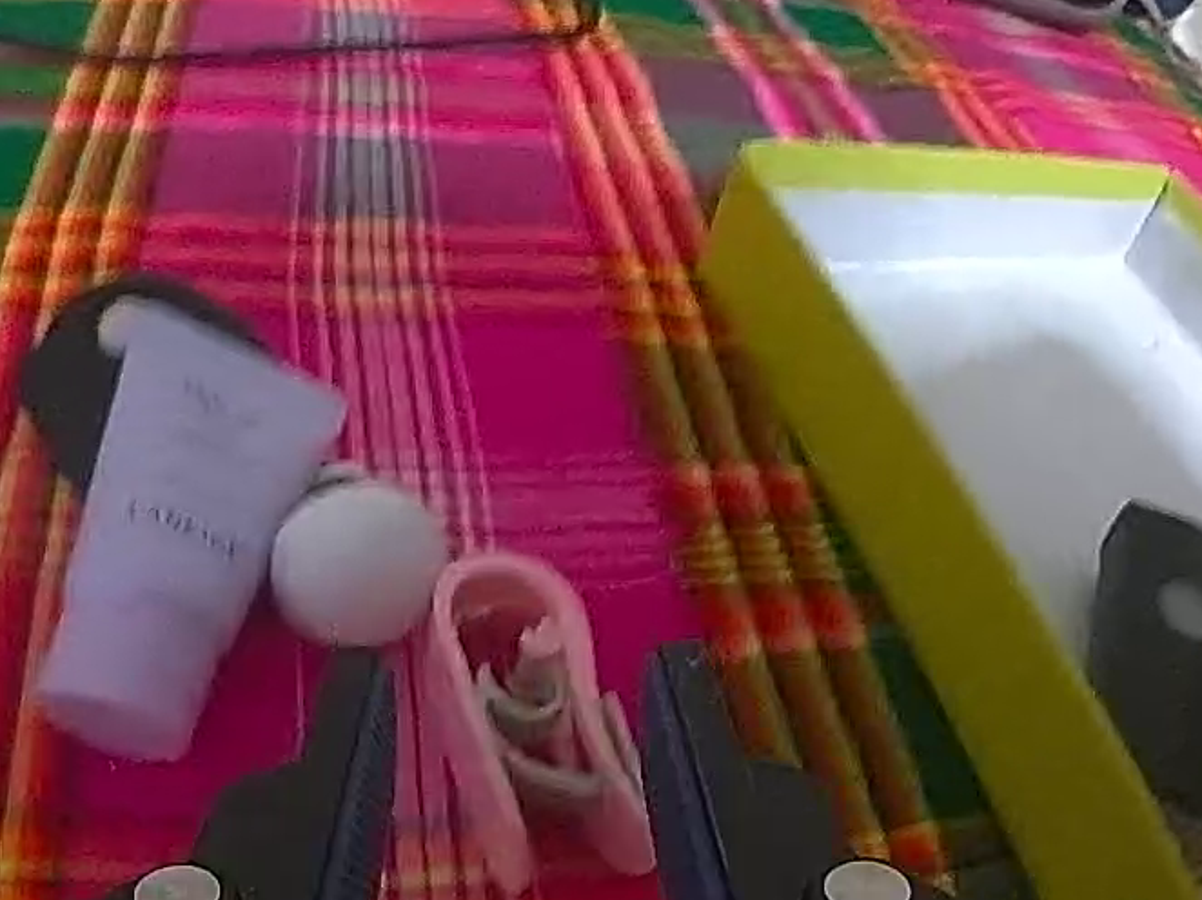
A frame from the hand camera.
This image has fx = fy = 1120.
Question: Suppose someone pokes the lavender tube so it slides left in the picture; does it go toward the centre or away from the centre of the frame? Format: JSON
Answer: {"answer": "away from the centre"}

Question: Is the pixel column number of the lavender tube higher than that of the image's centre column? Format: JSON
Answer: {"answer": "no"}

